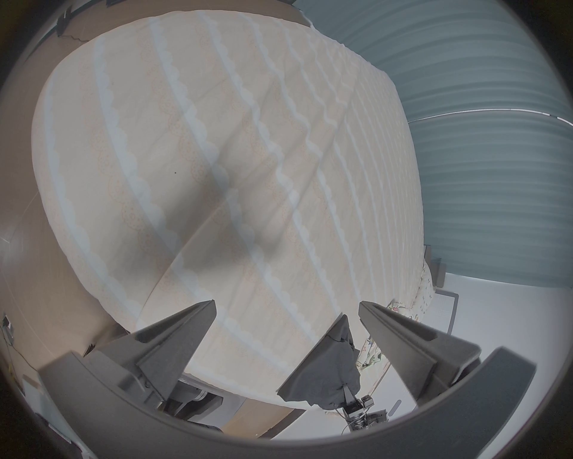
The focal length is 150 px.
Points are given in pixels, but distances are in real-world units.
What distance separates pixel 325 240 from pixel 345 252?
2.68 inches

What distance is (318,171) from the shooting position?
0.23m

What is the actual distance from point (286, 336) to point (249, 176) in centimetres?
23.9

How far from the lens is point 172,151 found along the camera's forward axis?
0.12m

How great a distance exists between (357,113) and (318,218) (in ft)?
1.02

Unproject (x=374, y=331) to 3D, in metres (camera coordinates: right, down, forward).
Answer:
(0.048, 0.055, 0.067)

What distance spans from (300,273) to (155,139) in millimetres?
238

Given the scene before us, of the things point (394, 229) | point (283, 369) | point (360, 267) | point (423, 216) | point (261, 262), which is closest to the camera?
point (261, 262)

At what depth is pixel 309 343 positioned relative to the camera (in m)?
0.25

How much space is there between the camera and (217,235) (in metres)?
0.15

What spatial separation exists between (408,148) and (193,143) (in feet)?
3.29

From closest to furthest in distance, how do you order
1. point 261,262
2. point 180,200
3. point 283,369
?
1. point 180,200
2. point 261,262
3. point 283,369

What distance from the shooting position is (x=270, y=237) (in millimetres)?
188

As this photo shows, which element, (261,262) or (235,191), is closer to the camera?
(235,191)

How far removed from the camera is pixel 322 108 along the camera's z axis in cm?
22.9

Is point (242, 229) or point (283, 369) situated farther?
point (283, 369)

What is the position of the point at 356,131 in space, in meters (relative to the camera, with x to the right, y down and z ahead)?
(0.162, -0.226, 0.300)

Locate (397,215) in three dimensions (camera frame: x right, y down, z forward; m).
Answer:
(0.405, -0.051, 0.488)

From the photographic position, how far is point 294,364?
23.5cm

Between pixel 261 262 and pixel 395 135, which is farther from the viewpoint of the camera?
pixel 395 135

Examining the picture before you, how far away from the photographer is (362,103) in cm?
32.6

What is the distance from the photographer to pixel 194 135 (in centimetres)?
12.7

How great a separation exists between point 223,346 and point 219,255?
0.393ft
